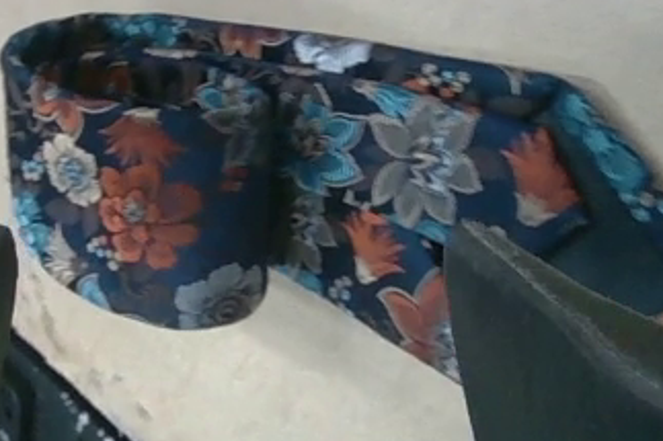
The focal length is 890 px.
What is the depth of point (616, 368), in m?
0.09
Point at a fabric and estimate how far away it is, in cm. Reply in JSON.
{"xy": [237, 150], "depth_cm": 22.7}
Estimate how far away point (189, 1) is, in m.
0.29
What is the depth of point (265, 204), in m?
0.24
